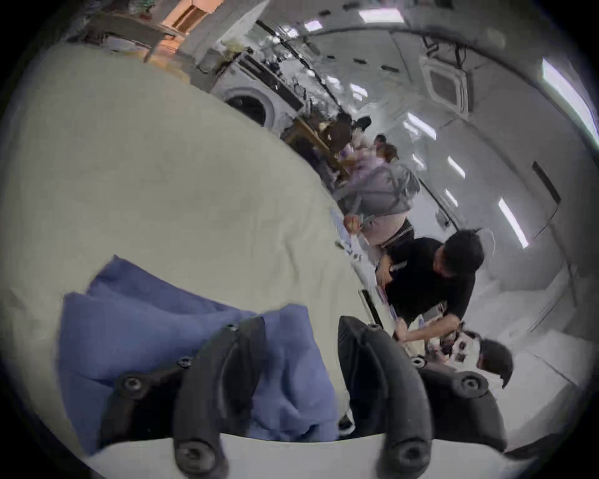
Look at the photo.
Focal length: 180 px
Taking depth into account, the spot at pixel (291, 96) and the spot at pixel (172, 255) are 126 cm apart.
